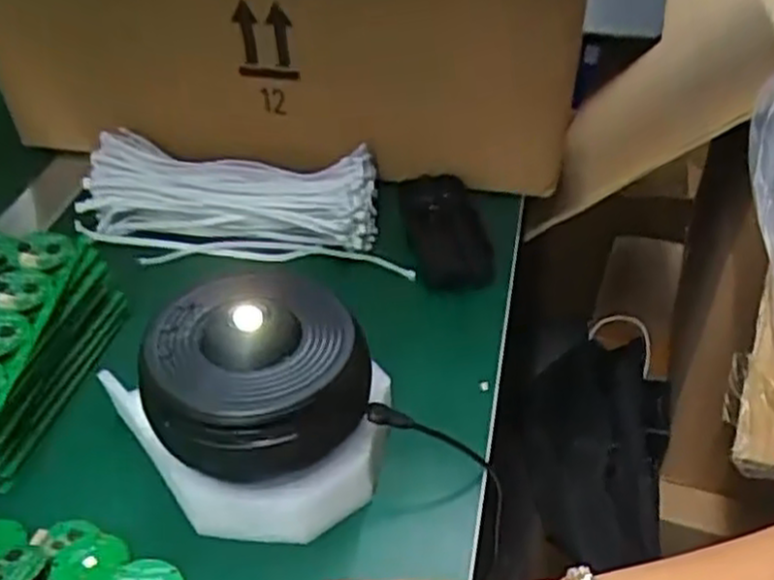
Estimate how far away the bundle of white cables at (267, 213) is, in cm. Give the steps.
Edges: (74, 204), (378, 223)
Real size ≈ 22.2 cm
Apparent size = √((378 − 74)² + (223 − 204)²) = 305 px
Focal length ≈ 770 px
Depth = focal length × real size / apparent size = 770 × 22.2 / 305 = 56.0 cm
